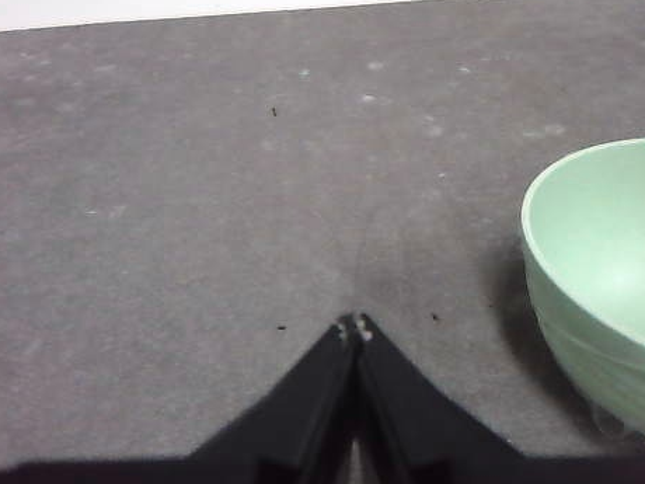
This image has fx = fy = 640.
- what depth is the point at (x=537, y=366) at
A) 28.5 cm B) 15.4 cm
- A
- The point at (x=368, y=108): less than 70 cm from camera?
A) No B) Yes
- B
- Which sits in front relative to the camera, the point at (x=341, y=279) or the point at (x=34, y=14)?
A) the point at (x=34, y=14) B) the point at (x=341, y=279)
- B
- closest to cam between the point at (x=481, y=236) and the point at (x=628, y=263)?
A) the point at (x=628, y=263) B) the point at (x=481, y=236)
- A
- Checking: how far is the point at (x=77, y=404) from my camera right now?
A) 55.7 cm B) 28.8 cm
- B
